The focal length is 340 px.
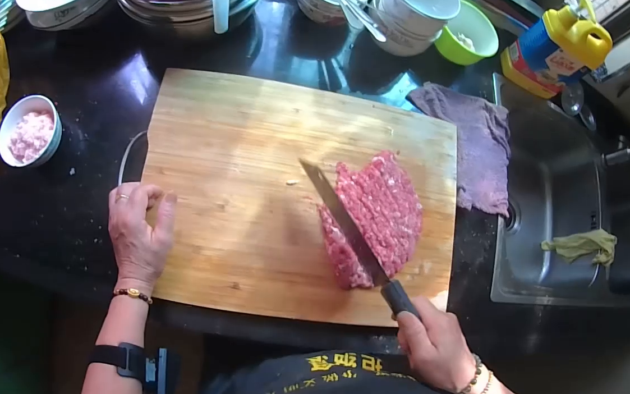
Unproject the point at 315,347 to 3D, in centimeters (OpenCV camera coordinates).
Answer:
(0.3, 19.4, 41.7)

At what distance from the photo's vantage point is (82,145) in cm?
40.1

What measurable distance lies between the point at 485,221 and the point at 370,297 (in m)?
0.241

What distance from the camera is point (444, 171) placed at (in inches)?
19.19

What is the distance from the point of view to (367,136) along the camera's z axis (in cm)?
47.0

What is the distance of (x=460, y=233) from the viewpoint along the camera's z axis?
50.5 cm

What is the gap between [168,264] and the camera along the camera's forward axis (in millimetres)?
387

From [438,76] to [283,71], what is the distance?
328 millimetres

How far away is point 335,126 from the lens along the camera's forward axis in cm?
46.2

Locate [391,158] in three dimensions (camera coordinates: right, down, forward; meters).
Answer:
(0.106, -0.054, 0.466)

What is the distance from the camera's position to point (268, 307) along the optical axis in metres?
0.401

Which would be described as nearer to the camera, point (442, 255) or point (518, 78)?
point (442, 255)

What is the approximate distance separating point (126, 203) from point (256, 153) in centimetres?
17.5

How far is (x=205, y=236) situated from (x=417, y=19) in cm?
40.6

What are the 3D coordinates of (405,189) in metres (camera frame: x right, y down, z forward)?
(0.125, -0.011, 0.462)

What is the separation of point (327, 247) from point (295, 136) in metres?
0.150

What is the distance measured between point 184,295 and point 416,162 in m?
0.361

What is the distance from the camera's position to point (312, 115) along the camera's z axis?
0.457 m

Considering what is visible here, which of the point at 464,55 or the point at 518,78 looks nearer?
the point at 464,55

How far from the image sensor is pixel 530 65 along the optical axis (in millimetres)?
519
